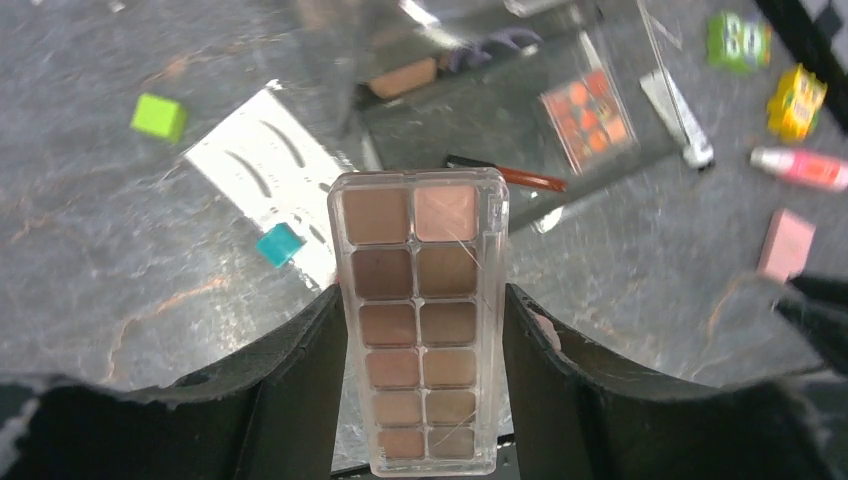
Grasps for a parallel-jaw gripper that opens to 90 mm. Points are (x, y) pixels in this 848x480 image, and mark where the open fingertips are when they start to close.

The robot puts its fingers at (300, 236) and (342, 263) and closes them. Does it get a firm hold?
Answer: No

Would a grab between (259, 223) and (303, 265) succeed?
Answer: Yes

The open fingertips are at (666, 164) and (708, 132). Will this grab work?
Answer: Yes

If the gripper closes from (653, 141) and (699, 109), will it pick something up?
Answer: Yes

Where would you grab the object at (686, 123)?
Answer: [[662, 146], [696, 115]]

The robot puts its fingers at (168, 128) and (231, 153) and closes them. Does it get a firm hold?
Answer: No

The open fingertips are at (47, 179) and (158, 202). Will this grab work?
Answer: No

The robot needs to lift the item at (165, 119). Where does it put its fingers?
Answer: [[130, 111], [197, 133]]

